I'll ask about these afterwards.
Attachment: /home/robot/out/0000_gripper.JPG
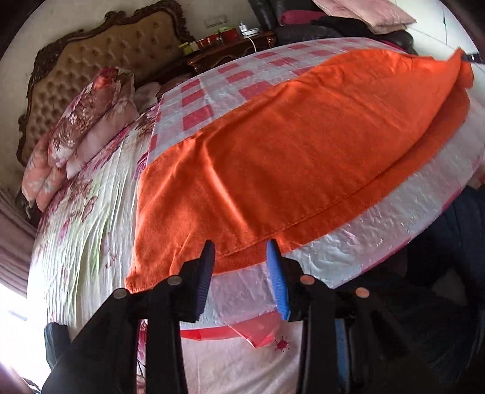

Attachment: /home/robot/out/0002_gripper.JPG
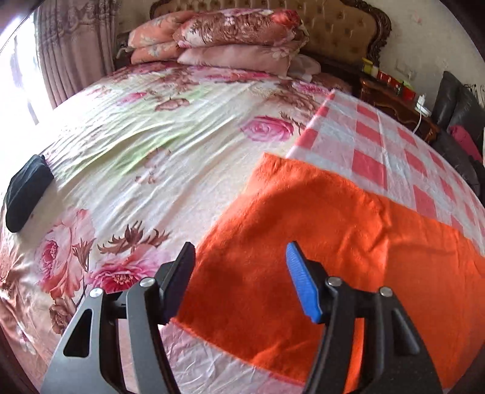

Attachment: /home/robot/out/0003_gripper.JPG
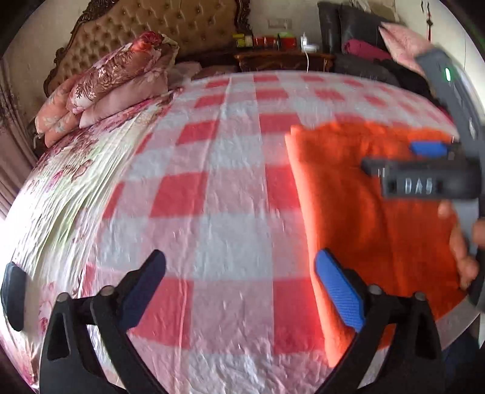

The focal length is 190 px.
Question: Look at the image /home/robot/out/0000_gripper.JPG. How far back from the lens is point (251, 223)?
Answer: approximately 15.4 centimetres

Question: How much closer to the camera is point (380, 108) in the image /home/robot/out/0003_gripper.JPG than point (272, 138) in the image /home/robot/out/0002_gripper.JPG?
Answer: 17.1 centimetres

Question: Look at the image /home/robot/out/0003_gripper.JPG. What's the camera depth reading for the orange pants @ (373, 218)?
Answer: approximately 12.5 centimetres

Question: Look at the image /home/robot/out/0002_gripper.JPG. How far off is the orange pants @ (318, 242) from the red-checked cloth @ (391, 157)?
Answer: approximately 22.3 centimetres

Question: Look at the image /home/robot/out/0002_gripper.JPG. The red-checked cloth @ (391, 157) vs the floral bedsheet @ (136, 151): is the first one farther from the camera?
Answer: no

